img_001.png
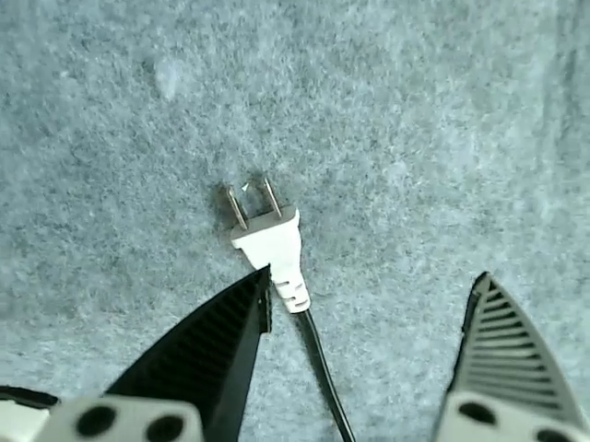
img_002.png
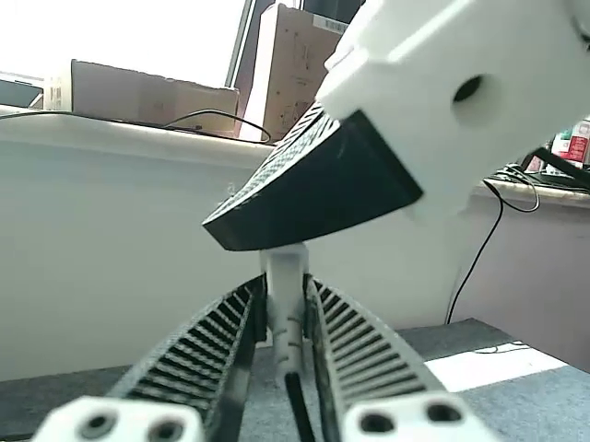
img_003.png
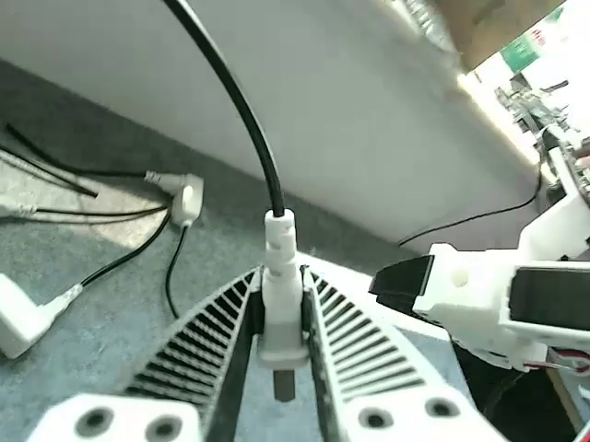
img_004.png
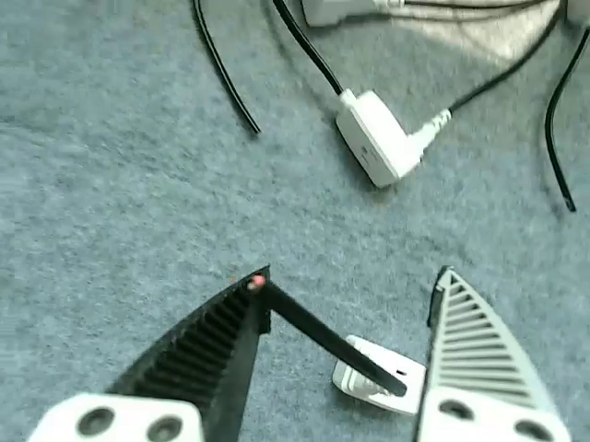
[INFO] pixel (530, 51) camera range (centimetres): 28
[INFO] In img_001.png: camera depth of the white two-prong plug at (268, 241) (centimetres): 14
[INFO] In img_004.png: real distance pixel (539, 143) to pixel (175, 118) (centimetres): 24
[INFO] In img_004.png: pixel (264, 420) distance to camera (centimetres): 24
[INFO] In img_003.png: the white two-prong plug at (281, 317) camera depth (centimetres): 13
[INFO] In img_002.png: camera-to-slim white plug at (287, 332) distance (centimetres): 12
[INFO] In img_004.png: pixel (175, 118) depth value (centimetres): 24
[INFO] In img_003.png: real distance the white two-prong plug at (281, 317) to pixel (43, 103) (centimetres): 39
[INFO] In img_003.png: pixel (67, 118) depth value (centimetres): 41
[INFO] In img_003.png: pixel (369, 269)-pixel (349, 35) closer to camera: pixel (349, 35)
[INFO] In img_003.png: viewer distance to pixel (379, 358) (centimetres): 9
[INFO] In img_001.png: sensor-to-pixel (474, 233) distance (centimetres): 15
